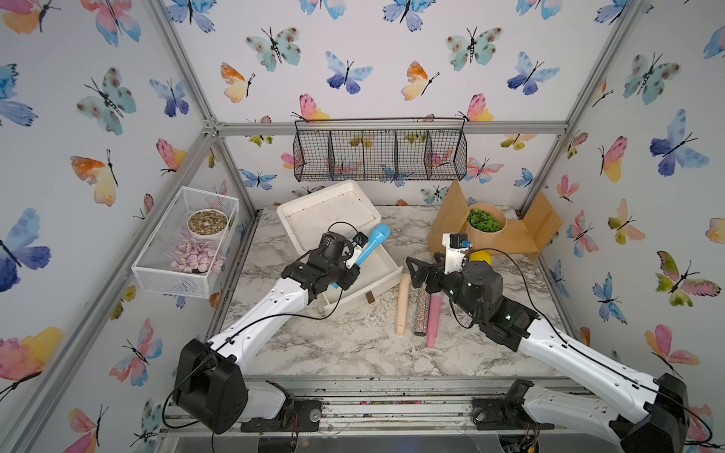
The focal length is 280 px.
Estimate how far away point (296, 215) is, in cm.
89.0
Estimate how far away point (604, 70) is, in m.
0.804
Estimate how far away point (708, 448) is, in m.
0.564
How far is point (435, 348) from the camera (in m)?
0.865
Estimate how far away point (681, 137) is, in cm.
61.1
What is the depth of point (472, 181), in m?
1.164
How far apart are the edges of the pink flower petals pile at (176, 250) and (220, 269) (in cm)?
9.9
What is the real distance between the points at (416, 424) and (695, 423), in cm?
58.4
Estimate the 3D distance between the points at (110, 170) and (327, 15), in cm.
64.0
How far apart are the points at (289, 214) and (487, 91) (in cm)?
73.1
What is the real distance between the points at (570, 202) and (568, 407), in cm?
68.9
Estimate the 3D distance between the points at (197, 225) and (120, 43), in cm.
43.1
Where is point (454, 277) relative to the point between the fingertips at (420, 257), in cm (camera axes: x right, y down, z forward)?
6.0, 3.8, -9.9
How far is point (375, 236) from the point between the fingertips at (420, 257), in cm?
15.8
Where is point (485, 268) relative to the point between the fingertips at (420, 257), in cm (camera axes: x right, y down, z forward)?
9.4, 1.1, -18.4
